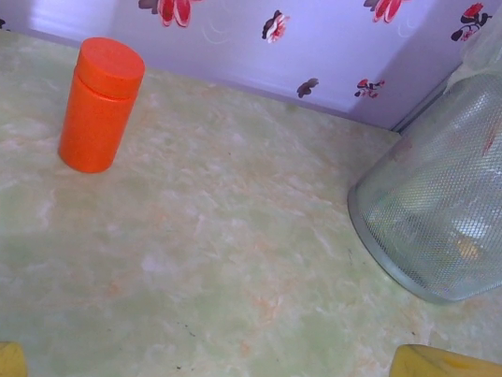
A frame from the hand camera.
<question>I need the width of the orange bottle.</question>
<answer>4.8 cm.</answer>
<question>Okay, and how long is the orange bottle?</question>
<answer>11.7 cm.</answer>
